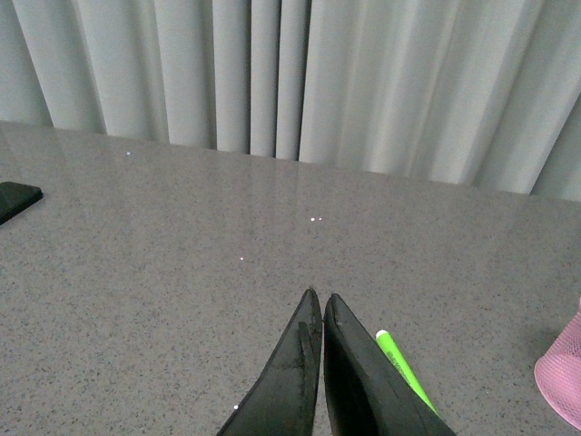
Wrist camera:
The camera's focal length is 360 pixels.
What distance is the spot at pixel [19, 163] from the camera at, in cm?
About 64.4 cm.

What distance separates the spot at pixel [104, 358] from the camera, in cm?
33.2 cm.

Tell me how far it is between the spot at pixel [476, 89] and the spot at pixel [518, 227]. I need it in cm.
22.5 cm

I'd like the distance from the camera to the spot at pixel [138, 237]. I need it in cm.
48.3 cm, roughly.

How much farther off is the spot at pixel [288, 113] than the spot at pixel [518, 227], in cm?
11.2 cm farther.

